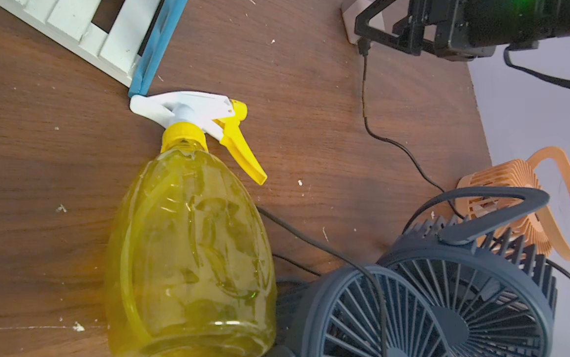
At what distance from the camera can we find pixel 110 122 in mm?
216

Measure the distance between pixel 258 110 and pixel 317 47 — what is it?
0.13 m

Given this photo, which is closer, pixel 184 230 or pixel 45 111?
pixel 184 230

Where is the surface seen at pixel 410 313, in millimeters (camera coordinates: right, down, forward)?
(76, 79, 209)

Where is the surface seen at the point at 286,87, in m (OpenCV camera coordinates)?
(-0.002, -0.080, 0.348)

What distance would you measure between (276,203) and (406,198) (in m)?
0.20

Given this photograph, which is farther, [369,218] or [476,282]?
[369,218]

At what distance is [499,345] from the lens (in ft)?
0.85

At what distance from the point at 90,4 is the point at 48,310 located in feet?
0.59

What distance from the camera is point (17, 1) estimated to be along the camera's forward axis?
18.6 cm

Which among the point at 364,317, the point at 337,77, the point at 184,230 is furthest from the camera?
the point at 337,77

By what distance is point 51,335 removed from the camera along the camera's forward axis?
5.99 inches

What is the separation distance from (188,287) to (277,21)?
1.000 feet

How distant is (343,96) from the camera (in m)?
0.41

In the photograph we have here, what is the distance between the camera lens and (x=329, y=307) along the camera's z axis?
0.541 ft

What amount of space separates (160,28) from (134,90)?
1.83 inches

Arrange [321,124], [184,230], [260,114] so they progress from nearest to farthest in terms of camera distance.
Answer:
[184,230]
[260,114]
[321,124]

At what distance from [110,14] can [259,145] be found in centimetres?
14.1

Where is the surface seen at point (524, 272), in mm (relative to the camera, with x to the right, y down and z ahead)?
(157, 61, 247)

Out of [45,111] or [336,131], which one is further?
[336,131]

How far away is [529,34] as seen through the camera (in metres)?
0.31

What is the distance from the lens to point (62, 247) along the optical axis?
6.73 inches

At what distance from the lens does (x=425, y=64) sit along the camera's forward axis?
0.58 meters
